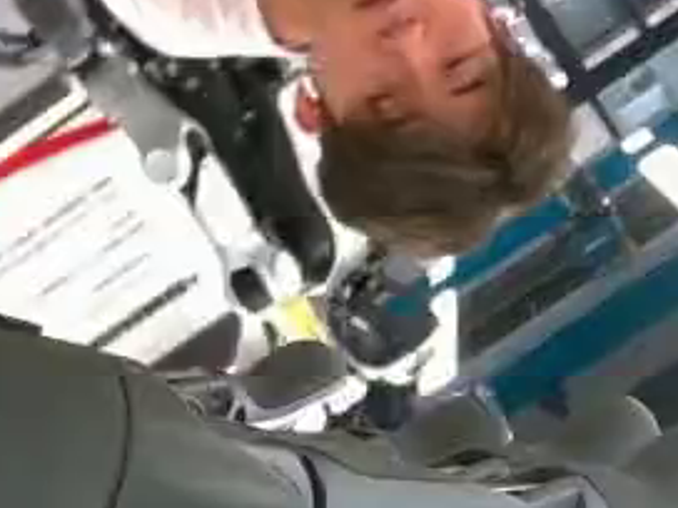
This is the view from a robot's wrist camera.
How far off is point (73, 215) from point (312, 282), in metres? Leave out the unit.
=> 4.87
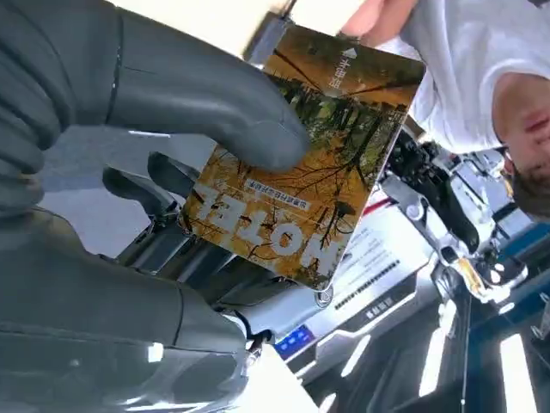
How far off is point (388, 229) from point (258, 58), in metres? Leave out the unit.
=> 6.12
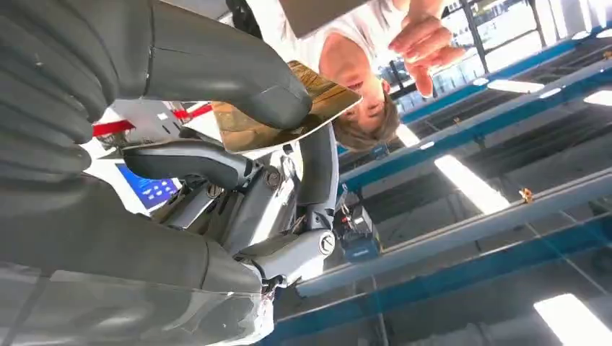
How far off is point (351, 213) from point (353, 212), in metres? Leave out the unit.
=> 0.03
